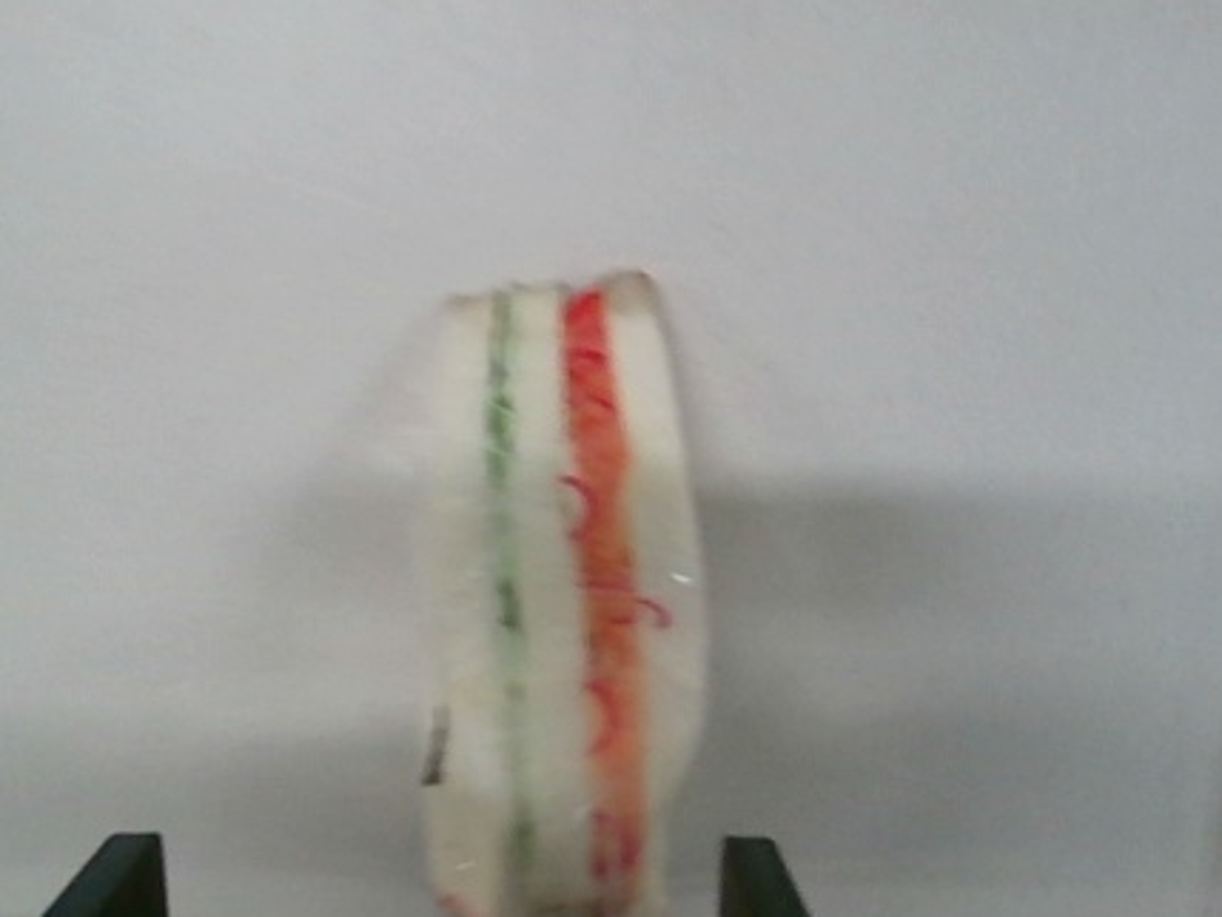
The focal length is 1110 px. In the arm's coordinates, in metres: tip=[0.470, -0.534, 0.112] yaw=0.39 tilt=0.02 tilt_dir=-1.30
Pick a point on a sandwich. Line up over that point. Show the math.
Sandwich: at (556, 642)
Spot straight below the gripper: (473, 694)
Offset right in the picture ≈ 0.018 m
Offset up in the picture ≈ 0.011 m
Picture right, in the arm's axes = (cos(yaw), sin(yaw)) = (cos(0.39), sin(0.39)) = (0.925, 0.380)
Picture up, in the arm's axes = (-sin(yaw), cos(yaw)) = (-0.380, 0.925)
Move = offset right × picture right + offset up × picture up = 0.018 × (0.925, 0.380) + 0.011 × (-0.380, 0.925) = (0.012, 0.017) m
Target = tip + move = (0.470, -0.534) + (0.012, 0.017) = (0.482, -0.517) m
Length of the move = √(0.012² + 0.017²) = 0.021 m
Lined up before the move (within 0.02 m)? 0.021 ≥ 0.02, so no
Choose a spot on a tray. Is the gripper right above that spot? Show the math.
Tray: at (41, 243)
Spot straight below the gripper: (473, 694)
Offset right in the picture ≈ -0.098 m
Offset up in the picture ≈ 0.096 m
Picture right, in the arm's axes = (cos(yaw), sin(yaw)) = (cos(0.39), sin(0.39)) = (0.925, 0.380)
Picture up, in the arm's axes = (-sin(yaw), cos(yaw)) = (-0.380, 0.925)
Move = offset right × picture right + offset up × picture up = -0.098 × (0.925, 0.380) + 0.096 × (-0.380, 0.925) = (-0.127, 0.052) m
Target = tip + move = (0.470, -0.534) + (-0.127, 0.052) = (0.343, -0.482) m
Length of the move = √((-0.127)² + 0.052²) = 0.137 m
Lined up (within 0.02 m)? 0.137 ≥ 0.02, so no
